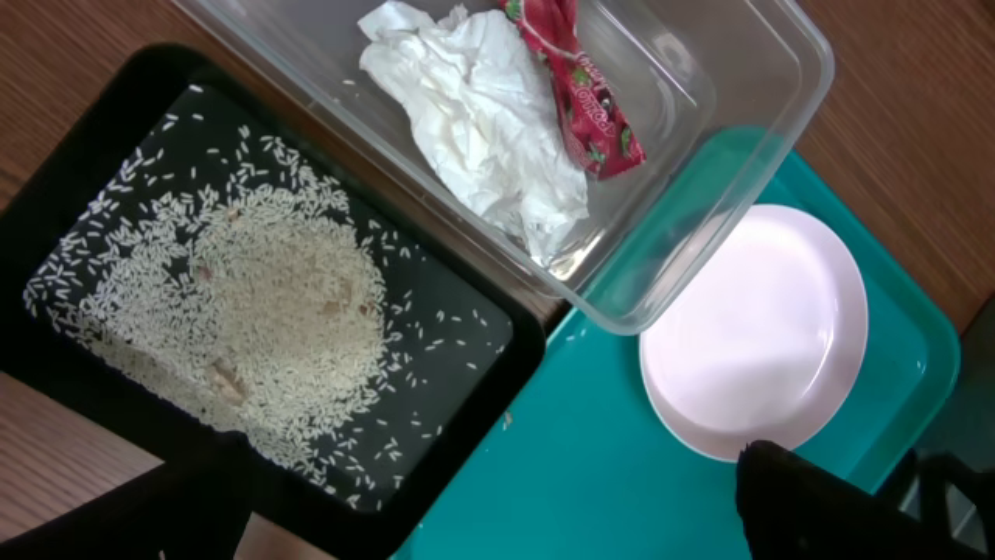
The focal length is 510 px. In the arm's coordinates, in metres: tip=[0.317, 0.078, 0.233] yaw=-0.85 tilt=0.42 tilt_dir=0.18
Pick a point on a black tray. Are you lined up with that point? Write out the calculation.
Black tray: at (460, 403)
Spot straight below the gripper: (416, 297)
Error right in the image ~ 0.029 m
Error up in the image ~ -0.073 m
Image right, in the arm's axes = (cos(yaw), sin(yaw)) = (cos(-0.85), sin(-0.85)) = (0.660, -0.751)
Image up, in the arm's axes = (-sin(yaw), cos(yaw)) = (0.751, 0.660)
Move = error right * image right + error up * image up = 0.029 * (0.660, -0.751) + (-0.073) * (0.751, 0.660) = (-0.036, -0.070) m
Goal = tip + move = (0.317, 0.078) + (-0.036, -0.070) = (0.281, 0.008) m
Distance to move = sqrt((-0.036)**2 + (-0.070)**2) = 0.079 m
Lined up (within 0.02 m)? 0.079 >= 0.02, so no
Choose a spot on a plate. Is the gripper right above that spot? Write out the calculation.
Plate: at (751, 350)
Spot straight below the gripper: (416, 297)
Error right in the image ~ 0.249 m
Error up in the image ~ -0.044 m
Image right, in the arm's axes = (cos(yaw), sin(yaw)) = (cos(-0.85), sin(-0.85)) = (0.660, -0.751)
Image up, in the arm's axes = (-sin(yaw), cos(yaw)) = (0.751, 0.660)
Move = error right * image right + error up * image up = 0.249 * (0.660, -0.751) + (-0.044) * (0.751, 0.660) = (0.131, -0.216) m
Goal = tip + move = (0.317, 0.078) + (0.131, -0.216) = (0.448, -0.138) m
Distance to move = sqrt(0.131**2 + (-0.216)**2) = 0.253 m
Lined up (within 0.02 m)? 0.253 >= 0.02, so no
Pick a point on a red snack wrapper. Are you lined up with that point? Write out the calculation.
Red snack wrapper: at (607, 153)
Spot straight below the gripper: (416, 297)
Error right in the image ~ 0.104 m
Error up in the image ~ 0.088 m
Image right, in the arm's axes = (cos(yaw), sin(yaw)) = (cos(-0.85), sin(-0.85)) = (0.660, -0.751)
Image up, in the arm's axes = (-sin(yaw), cos(yaw)) = (0.751, 0.660)
Move = error right * image right + error up * image up = 0.104 * (0.660, -0.751) + 0.088 * (0.751, 0.660) = (0.135, -0.020) m
Goal = tip + move = (0.317, 0.078) + (0.135, -0.020) = (0.452, 0.058) m
Distance to move = sqrt(0.135**2 + (-0.020)**2) = 0.136 m
Lined up (within 0.02 m)? 0.136 >= 0.02, so no
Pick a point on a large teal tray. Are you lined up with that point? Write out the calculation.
Large teal tray: at (579, 484)
Spot straight below the gripper: (416, 297)
Error right in the image ~ 0.116 m
Error up in the image ~ -0.139 m
Image right, in the arm's axes = (cos(yaw), sin(yaw)) = (cos(-0.85), sin(-0.85)) = (0.660, -0.751)
Image up, in the arm's axes = (-sin(yaw), cos(yaw)) = (0.751, 0.660)
Move = error right * image right + error up * image up = 0.116 * (0.660, -0.751) + (-0.139) * (0.751, 0.660) = (-0.028, -0.179) m
Goal = tip + move = (0.317, 0.078) + (-0.028, -0.179) = (0.289, -0.101) m
Distance to move = sqrt((-0.028)**2 + (-0.179)**2) = 0.181 m
Lined up (within 0.02 m)? 0.181 >= 0.02, so no
